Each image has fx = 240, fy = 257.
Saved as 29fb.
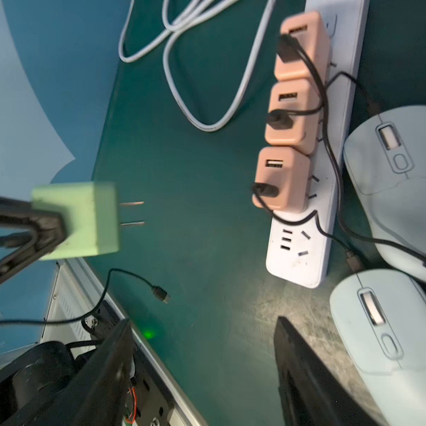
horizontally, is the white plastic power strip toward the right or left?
Right

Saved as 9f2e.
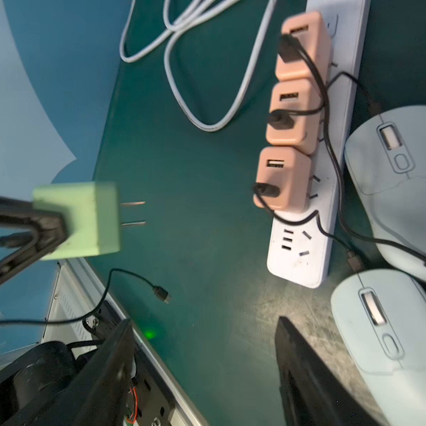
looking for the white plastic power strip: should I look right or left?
Right

